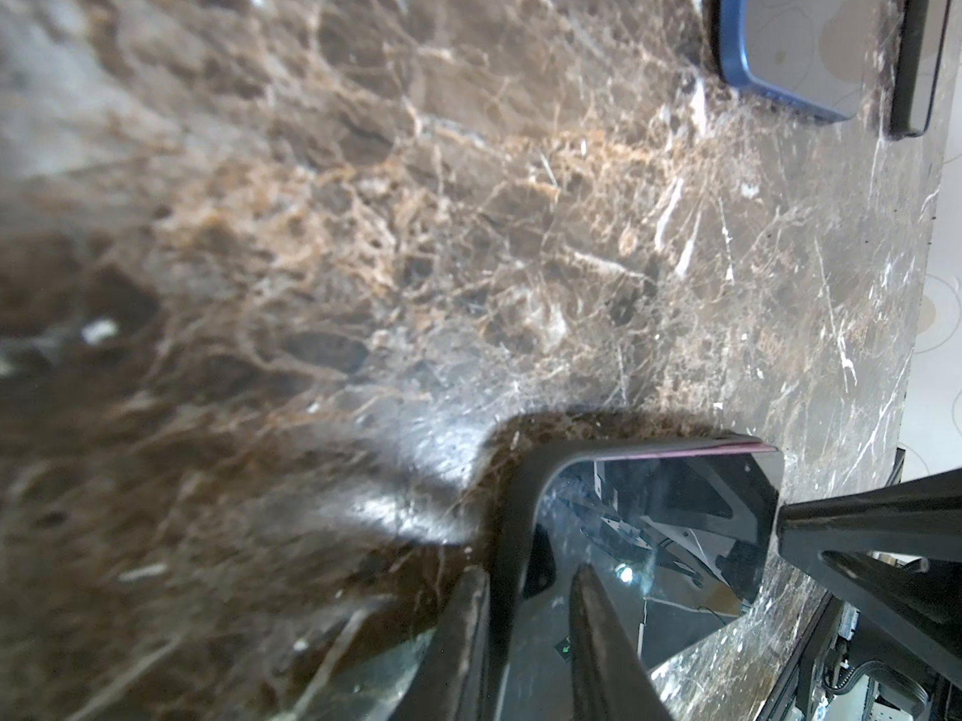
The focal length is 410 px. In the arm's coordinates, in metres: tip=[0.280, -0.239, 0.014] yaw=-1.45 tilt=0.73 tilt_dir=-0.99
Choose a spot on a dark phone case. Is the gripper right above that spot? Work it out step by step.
Dark phone case: at (519, 499)
Where the gripper would land: (523, 594)
Gap right in the image ~ 0.003 m
Gap up in the image ~ 0.020 m
Image right, in the arm's axes = (cos(yaw), sin(yaw)) = (cos(-1.45), sin(-1.45)) = (0.121, -0.993)
Image up, in the arm's axes = (-sin(yaw), cos(yaw)) = (0.993, 0.121)
Move = gap right * image right + gap up * image up = 0.003 * (0.121, -0.993) + 0.020 * (0.993, 0.121) = (0.020, -0.001) m
Target = tip + move = (0.280, -0.239) + (0.020, -0.001) = (0.300, -0.240) m
Length of the move = sqrt(0.020**2 + (-0.001)**2) = 0.02002 m
Lined up (within 0.02 m)? 0.02002 >= 0.02, so no
